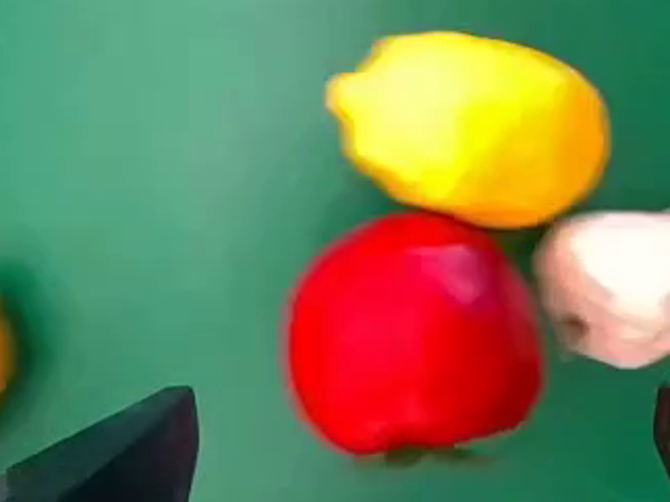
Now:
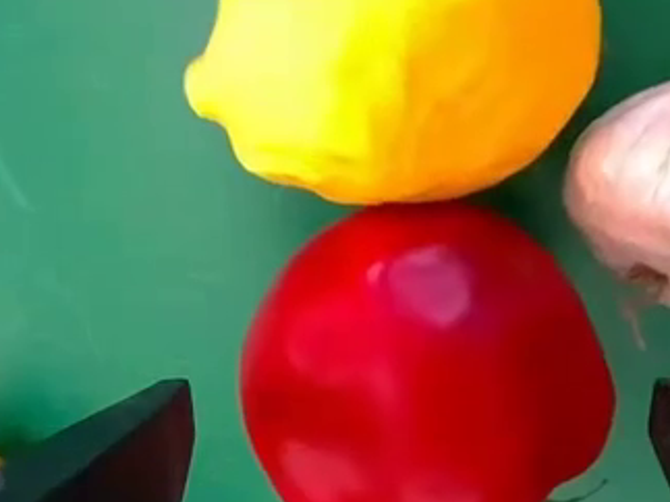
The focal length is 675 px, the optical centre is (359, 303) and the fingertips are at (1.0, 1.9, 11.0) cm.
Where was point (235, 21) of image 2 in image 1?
[391, 64]
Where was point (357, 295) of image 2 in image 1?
[409, 264]
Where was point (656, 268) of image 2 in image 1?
[584, 319]
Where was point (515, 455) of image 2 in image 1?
[479, 400]
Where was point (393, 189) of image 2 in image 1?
[453, 204]
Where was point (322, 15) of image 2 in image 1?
[461, 83]
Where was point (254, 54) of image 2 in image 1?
[401, 88]
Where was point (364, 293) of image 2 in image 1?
[414, 264]
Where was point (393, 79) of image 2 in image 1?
[495, 138]
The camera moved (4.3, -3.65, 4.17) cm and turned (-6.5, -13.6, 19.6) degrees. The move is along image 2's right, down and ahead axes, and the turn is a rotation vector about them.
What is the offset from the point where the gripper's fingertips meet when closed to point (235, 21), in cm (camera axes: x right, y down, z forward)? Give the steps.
Same point in image 1: (391, 64)
Lens distortion: small
Corrected for the turn = (391, 64) rotated by (6.5, 13.6, -19.6) degrees = (455, -58)
Parallax in x = 455 - 235 = 220 px
Pixels from centre = 455 - 359 = 96 px
Depth = (focal length * move right - pixels from centre * move ahead) / parallax = (675 * 4.3 - 96 * 4.17) / 220 = (2902.5 - 400.32) / 220 = 2502.18 / 220 = 11.4 cm
Right of the camera = (x - centre x) * depth / focal length = (235 - 359) * 11.4 / 675 = -2.1 cm
Down from the camera = (y - centre y) * depth / focal length = (21 - 303) * 11.4 / 675 = -4.8 cm
From the fingertips = (right, down, depth) - fingertips = (-2.1, -4.8, 11.4) - (1.0, 1.9, 11.0) = (-3.1, -6.7, 0.4) cm
Between the fingers? no
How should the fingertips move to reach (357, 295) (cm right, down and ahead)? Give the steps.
Same point in image 1: (409, 264)
Lens distortion: small
Corrected for the turn = (409, 264) rotated by (6.5, 13.6, -19.6) degrees = (544, 140)
Parallax in x = 544 - 357 = 187 px
Pixels from centre = 544 - 359 = 185 px
Depth = (focal length * move right - pixels from centre * move ahead) / parallax = (675 * 4.3 - 185 * 4.17) / 187 = (2902.5 - 771.45) / 187 = 2131.05 / 187 = 11.4 cm
Right of the camera = (x - centre x) * depth / focal length = (357 - 359) * 11.4 / 675 = 0.0 cm
Down from the camera = (y - centre y) * depth / focal length = (295 - 303) * 11.4 / 675 = -0.1 cm
From the fingertips = (right, down, depth) - fingertips = (0.0, -0.1, 11.4) - (1.0, 1.9, 11.0) = (-1.0, -2.0, 0.4) cm
Between the fingers? maybe
